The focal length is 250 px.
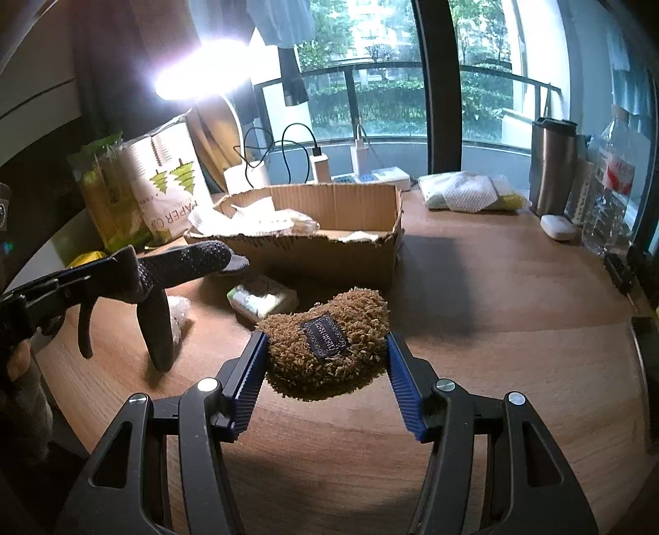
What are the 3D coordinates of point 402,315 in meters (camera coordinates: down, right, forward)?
(0.044, 0.072, 0.229)

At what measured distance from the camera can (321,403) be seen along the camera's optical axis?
17.6cm

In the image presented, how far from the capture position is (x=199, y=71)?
261 mm

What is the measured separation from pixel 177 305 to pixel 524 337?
0.358m

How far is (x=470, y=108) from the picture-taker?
1434 mm

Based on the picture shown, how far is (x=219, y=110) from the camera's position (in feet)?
1.385

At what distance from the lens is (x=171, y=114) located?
0.404m

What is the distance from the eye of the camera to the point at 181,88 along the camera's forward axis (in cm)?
28.2

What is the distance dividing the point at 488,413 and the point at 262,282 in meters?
0.236

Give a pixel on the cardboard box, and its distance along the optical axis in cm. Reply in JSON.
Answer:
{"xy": [313, 251], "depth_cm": 24.2}

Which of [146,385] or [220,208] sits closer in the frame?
[146,385]

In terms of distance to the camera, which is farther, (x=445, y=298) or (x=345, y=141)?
(x=345, y=141)

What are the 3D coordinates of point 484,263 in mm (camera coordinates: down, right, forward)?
(-6, 189, 259)

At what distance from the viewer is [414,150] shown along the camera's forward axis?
5.472ft

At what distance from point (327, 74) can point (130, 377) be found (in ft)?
6.629

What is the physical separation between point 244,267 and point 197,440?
0.129 m

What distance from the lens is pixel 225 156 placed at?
51.0 centimetres
